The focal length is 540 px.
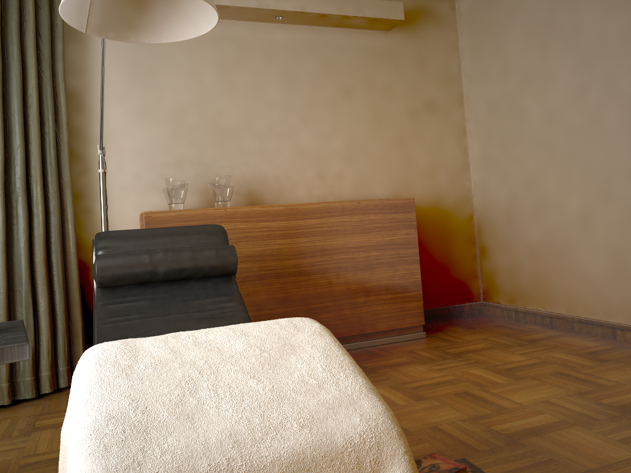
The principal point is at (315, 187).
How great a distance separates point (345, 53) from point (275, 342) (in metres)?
2.96

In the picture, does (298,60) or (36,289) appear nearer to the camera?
(36,289)

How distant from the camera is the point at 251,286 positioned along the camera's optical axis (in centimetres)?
308

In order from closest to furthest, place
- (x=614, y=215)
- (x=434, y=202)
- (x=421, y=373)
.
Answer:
(x=421, y=373), (x=614, y=215), (x=434, y=202)

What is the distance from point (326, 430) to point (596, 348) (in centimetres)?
242

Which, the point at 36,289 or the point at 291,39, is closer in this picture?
the point at 36,289

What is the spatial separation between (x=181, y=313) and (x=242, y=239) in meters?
1.01

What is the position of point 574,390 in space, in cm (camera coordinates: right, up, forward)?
(108, -85, 227)

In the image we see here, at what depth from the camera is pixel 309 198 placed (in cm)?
373

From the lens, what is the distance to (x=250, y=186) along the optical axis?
3586 millimetres

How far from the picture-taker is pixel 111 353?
1.23m

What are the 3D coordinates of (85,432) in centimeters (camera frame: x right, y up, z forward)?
(-42, -45, 99)

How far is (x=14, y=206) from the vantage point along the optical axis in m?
2.72

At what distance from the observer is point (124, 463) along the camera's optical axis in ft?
3.02

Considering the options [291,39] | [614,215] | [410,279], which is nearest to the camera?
[614,215]

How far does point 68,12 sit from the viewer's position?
1.61 meters

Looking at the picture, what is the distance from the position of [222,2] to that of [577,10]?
214 centimetres

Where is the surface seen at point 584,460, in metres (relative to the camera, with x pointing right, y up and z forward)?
(0.81, -0.82, 1.64)

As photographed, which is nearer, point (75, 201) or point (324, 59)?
point (75, 201)

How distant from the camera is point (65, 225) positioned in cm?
295

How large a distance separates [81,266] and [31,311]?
0.51 m

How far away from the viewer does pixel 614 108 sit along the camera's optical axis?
302 cm

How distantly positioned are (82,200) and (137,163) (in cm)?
38
